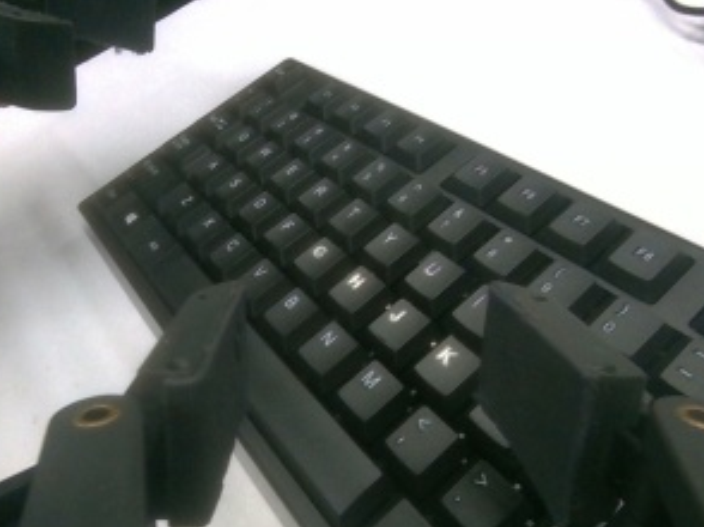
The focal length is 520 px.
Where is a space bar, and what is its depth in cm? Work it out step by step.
Pixel: (341, 480)
Edges: (277, 451), (325, 411)
Span in pixels = sqrt((325 - 277)**2 + (451 - 411)**2) = 62 px
Actual span ~ 1.6 cm
Depth = focal length * actual span / span in pixels = 520 * 1.6 / 62 = 13.4 cm
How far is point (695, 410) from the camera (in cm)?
6.5
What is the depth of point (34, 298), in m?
0.228
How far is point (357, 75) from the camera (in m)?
0.273
